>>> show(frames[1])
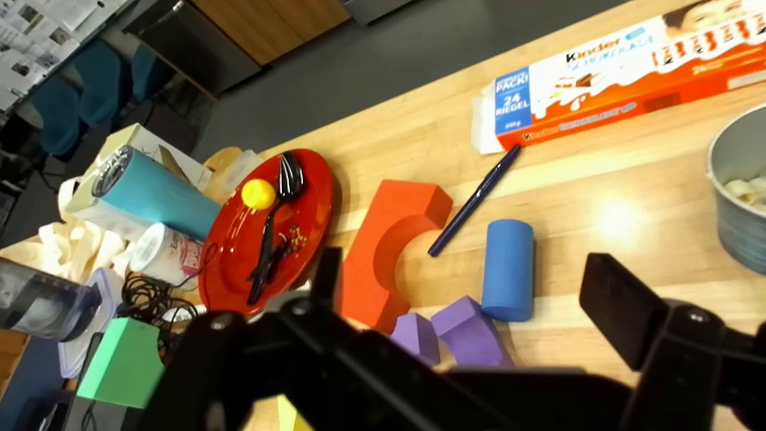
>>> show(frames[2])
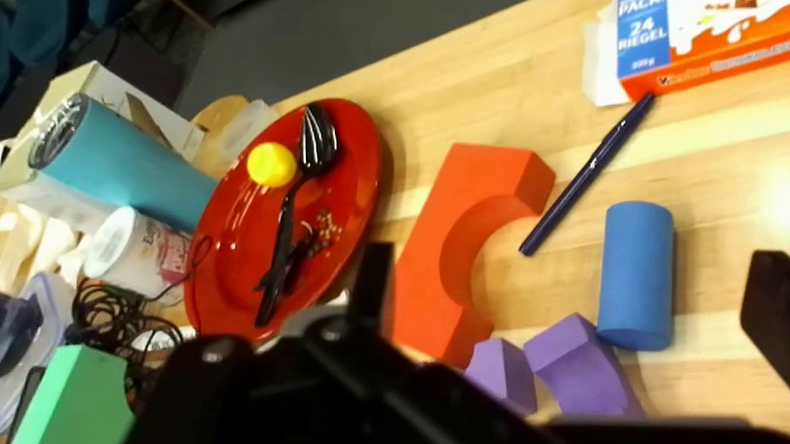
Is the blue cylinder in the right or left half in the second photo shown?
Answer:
Right
